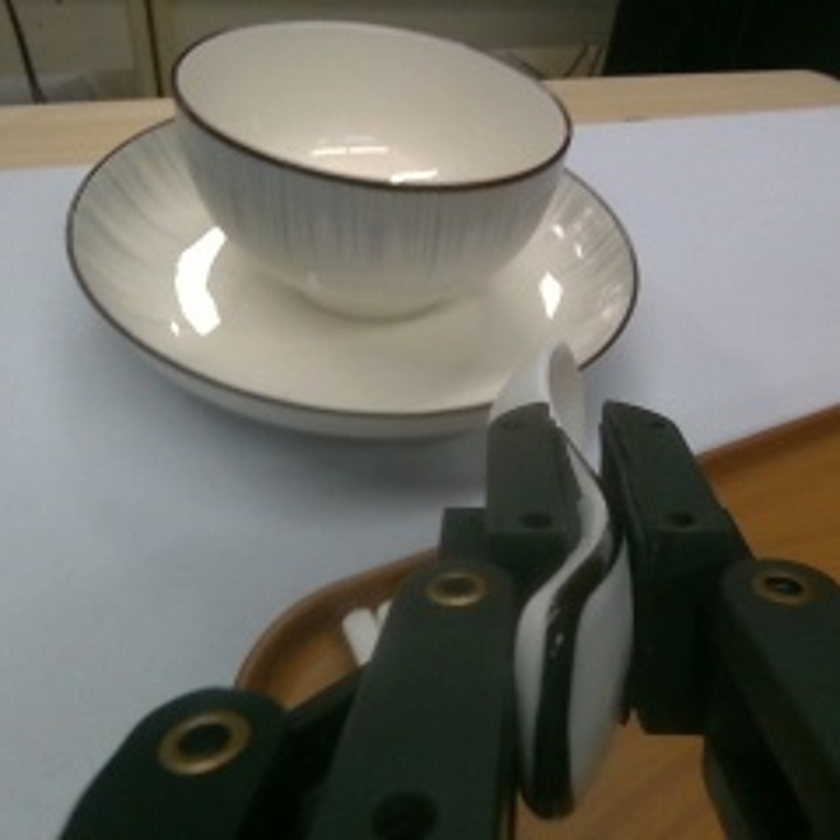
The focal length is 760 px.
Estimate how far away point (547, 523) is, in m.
0.08
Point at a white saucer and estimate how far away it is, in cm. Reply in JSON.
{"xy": [316, 372], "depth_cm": 23.7}
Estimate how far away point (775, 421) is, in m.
0.27
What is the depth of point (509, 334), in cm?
26.6
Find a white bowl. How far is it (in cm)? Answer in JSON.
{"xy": [376, 145], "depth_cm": 27.0}
